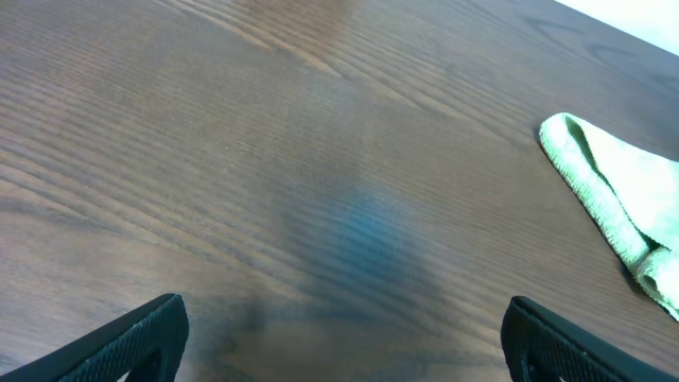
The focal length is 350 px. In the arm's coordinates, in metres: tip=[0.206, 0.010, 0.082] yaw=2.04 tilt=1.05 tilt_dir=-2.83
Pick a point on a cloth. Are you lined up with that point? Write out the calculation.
Cloth: pixel (621, 178)
Where the gripper would land if lowered vertically: (287, 356)
Offset right in the picture ≈ 0.283 m
Offset up in the picture ≈ 0.155 m
Picture right, in the arm's axes = (cos(yaw), sin(yaw)) = (cos(2.04), sin(2.04)) = (-0.452, 0.892)
Picture up, in the arm's axes = (-sin(yaw), cos(yaw)) = (-0.892, -0.452)
Move = offset right · picture right + offset up · picture up = 0.283 · (-0.452, 0.892) + 0.155 · (-0.892, -0.452) = (-0.266, 0.182) m
Goal = tip + move = (0.206, 0.010) + (-0.266, 0.182) = (-0.060, 0.192) m
Length of the move = √((-0.266)² + 0.182²) = 0.322 m
Lined up (within 0.02 m)? 0.322 ≥ 0.02, so no
